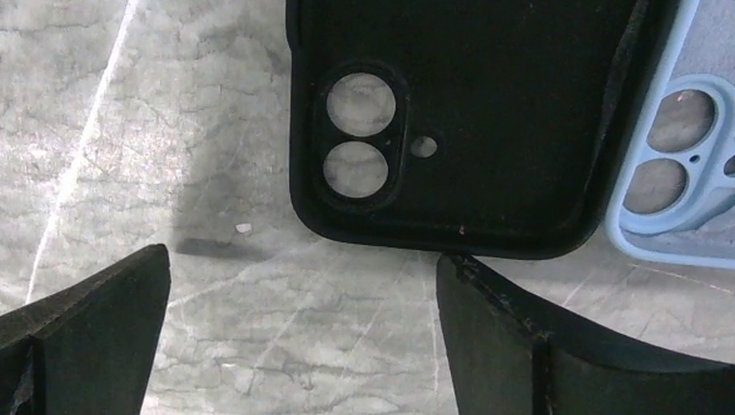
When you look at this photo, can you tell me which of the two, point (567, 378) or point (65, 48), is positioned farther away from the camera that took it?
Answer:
Point (65, 48)
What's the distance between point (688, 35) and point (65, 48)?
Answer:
14 cm
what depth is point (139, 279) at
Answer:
12 cm
